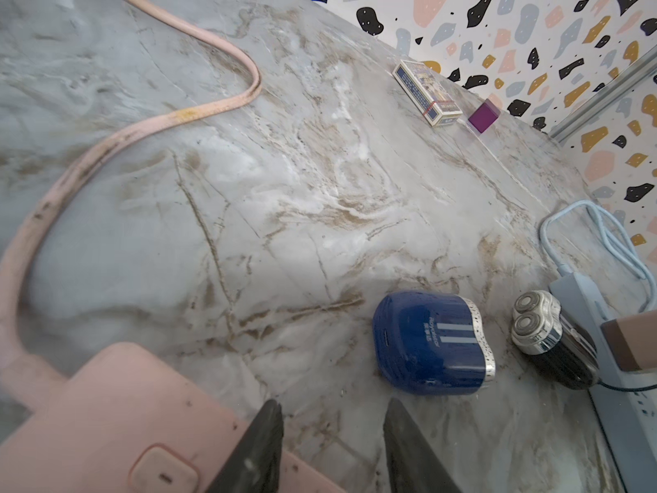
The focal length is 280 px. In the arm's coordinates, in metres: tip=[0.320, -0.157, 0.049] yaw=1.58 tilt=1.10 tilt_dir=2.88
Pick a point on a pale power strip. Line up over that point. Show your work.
Pale power strip: pixel (643, 426)
Spot straight below the gripper: (291, 420)
Offset right in the picture ≈ 0.280 m
Offset up in the picture ≈ 0.001 m
Picture right, in the arm's axes = (cos(yaw), sin(yaw)) = (cos(1.58), sin(1.58)) = (-0.009, 1.000)
Picture up, in the arm's axes = (-sin(yaw), cos(yaw)) = (-1.000, -0.009)
Move = offset right · picture right + offset up · picture up = 0.280 · (-0.009, 1.000) + 0.001 · (-1.000, -0.009) = (-0.004, 0.280) m
Target = tip + move = (0.320, -0.157) + (-0.004, 0.280) = (0.316, 0.123) m
Distance to move = √((-0.004)² + 0.280²) = 0.280 m
Lined up already (within 0.02 m)? 0.280 ≥ 0.02, so no
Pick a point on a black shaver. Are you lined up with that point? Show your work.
Black shaver: pixel (549, 341)
Spot straight below the gripper: (291, 420)
Offset right in the picture ≈ 0.189 m
Offset up in the picture ≈ 0.051 m
Picture right, in the arm's axes = (cos(yaw), sin(yaw)) = (cos(1.58), sin(1.58)) = (-0.009, 1.000)
Picture up, in the arm's axes = (-sin(yaw), cos(yaw)) = (-1.000, -0.009)
Move = offset right · picture right + offset up · picture up = 0.189 · (-0.009, 1.000) + 0.051 · (-1.000, -0.009) = (-0.053, 0.189) m
Target = tip + move = (0.320, -0.157) + (-0.053, 0.189) = (0.267, 0.032) m
Distance to move = √((-0.053)² + 0.189²) = 0.196 m
Lined up (within 0.02 m)? 0.196 ≥ 0.02, so no
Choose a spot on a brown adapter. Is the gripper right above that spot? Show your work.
Brown adapter: pixel (647, 346)
Spot straight below the gripper: (291, 420)
Offset right in the picture ≈ 0.284 m
Offset up in the picture ≈ 0.053 m
Picture right, in the arm's axes = (cos(yaw), sin(yaw)) = (cos(1.58), sin(1.58)) = (-0.009, 1.000)
Picture up, in the arm's axes = (-sin(yaw), cos(yaw)) = (-1.000, -0.009)
Move = offset right · picture right + offset up · picture up = 0.284 · (-0.009, 1.000) + 0.053 · (-1.000, -0.009) = (-0.056, 0.284) m
Target = tip + move = (0.320, -0.157) + (-0.056, 0.284) = (0.264, 0.127) m
Distance to move = √((-0.056)² + 0.284²) = 0.289 m
Lined up (within 0.02 m)? 0.289 ≥ 0.02, so no
